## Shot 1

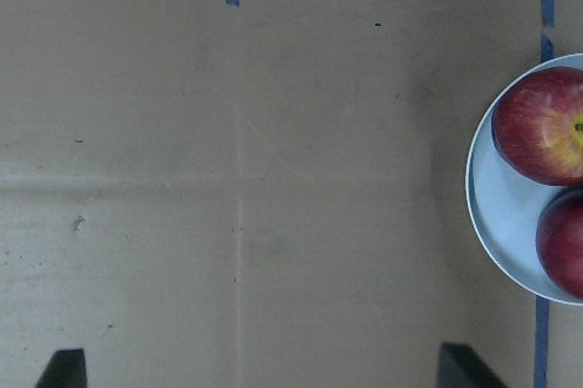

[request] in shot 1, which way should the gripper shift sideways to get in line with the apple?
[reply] Right.
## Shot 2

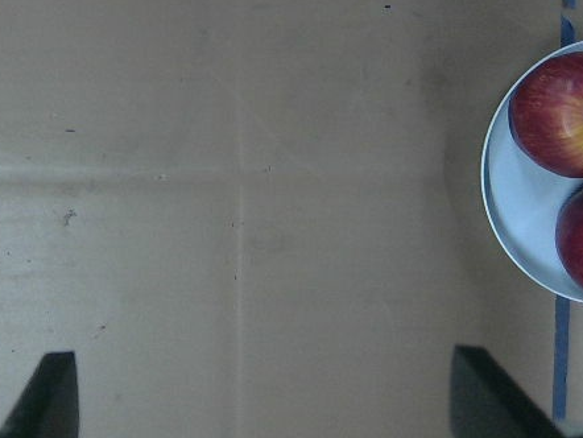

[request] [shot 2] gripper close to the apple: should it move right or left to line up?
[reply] Right.
